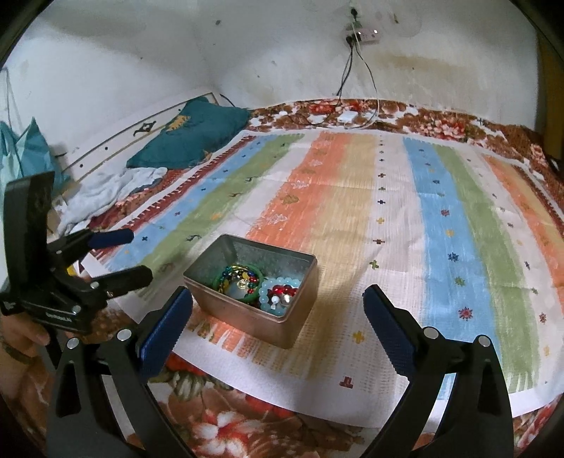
Of the surface at (x=329, y=233) and the surface at (x=97, y=181), which lies nearer to the camera?
Options: the surface at (x=329, y=233) | the surface at (x=97, y=181)
Answer: the surface at (x=329, y=233)
Of the surface at (x=195, y=65) and the surface at (x=114, y=278), which lies nearer to the camera?
Options: the surface at (x=114, y=278) | the surface at (x=195, y=65)
Answer: the surface at (x=114, y=278)
Of the surface at (x=244, y=140) and the surface at (x=194, y=348), which lies nearer to the camera?
Options: the surface at (x=194, y=348) | the surface at (x=244, y=140)
Answer: the surface at (x=194, y=348)
Distance of the surface at (x=187, y=173) from camera < 1100 millimetres?
Options: Yes | No
Answer: Yes
